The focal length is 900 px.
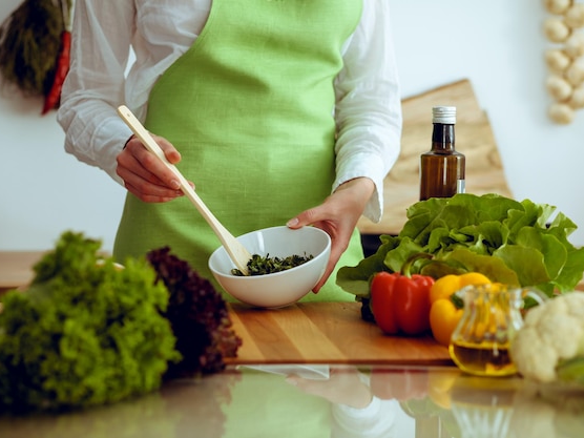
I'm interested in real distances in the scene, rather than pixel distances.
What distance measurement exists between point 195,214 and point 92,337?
701 millimetres

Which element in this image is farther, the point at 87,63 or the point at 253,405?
the point at 87,63

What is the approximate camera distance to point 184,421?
0.76 m

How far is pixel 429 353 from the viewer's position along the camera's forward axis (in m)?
1.01

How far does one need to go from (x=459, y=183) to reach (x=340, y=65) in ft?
1.14

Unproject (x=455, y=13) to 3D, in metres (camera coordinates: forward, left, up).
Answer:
(2.69, -0.49, 0.61)

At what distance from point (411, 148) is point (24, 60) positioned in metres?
1.12

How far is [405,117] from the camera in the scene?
2.66 m

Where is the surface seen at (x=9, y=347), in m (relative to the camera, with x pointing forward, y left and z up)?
(0.76, 0.24, -0.11)

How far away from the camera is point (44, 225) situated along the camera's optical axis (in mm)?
2628

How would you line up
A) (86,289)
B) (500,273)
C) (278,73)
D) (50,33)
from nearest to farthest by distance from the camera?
(86,289) → (500,273) → (278,73) → (50,33)

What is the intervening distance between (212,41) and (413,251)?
47 centimetres

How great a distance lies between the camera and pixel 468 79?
8.85ft

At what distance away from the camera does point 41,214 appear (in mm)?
2622

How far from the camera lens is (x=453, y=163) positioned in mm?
1269

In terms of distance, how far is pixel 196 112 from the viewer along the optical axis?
1436 mm

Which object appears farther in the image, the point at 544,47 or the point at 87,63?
the point at 544,47

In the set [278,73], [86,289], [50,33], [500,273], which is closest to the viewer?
[86,289]

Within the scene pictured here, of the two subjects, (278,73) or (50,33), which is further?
(50,33)

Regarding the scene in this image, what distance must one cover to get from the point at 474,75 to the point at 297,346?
185 cm

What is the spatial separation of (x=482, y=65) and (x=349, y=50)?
1256 millimetres

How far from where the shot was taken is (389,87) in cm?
157

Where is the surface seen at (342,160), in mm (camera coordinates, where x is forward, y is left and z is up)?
(1465, -83, 96)
